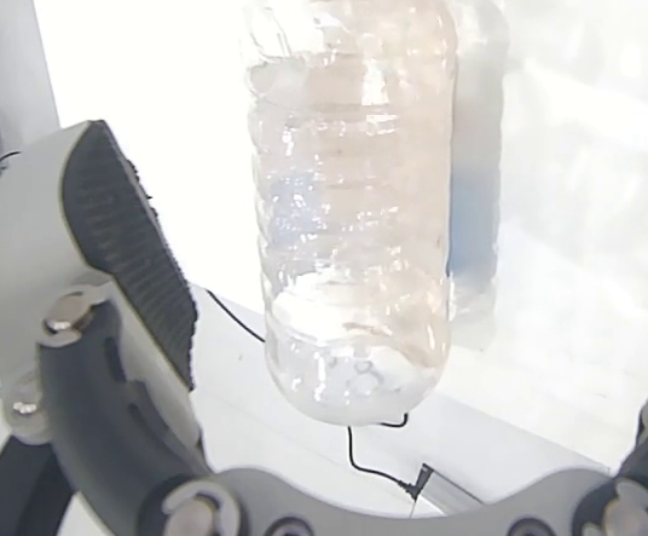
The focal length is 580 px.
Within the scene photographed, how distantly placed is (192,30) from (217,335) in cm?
135.5

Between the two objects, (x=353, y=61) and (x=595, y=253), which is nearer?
(x=353, y=61)

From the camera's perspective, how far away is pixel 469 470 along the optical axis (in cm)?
124.6

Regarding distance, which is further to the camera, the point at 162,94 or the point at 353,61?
the point at 162,94

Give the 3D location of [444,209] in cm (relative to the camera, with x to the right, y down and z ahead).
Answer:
(3.8, -1.8, 18.4)

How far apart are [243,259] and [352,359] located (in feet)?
0.408

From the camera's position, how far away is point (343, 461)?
4.853 ft

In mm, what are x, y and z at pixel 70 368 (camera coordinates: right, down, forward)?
(-34, 13, 87)

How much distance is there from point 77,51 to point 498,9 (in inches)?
9.40

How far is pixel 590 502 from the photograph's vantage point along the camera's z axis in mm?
64

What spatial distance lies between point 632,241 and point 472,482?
1.191 meters

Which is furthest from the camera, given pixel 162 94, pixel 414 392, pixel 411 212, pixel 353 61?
pixel 162 94

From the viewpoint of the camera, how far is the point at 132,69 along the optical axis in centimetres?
28.9

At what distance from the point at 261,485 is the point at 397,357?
0.130 meters

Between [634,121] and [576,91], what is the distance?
19mm

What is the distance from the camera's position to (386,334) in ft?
0.634

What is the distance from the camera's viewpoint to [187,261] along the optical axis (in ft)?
1.106

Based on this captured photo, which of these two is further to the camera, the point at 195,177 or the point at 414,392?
the point at 195,177

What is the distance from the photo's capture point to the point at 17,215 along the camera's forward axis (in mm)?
103

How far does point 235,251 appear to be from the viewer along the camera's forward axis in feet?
1.003

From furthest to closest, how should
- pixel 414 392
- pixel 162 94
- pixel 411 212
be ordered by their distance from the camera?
1. pixel 162 94
2. pixel 414 392
3. pixel 411 212

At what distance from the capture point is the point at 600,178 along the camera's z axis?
0.557 ft

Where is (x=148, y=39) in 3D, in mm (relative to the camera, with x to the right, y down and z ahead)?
(-84, -107, 271)
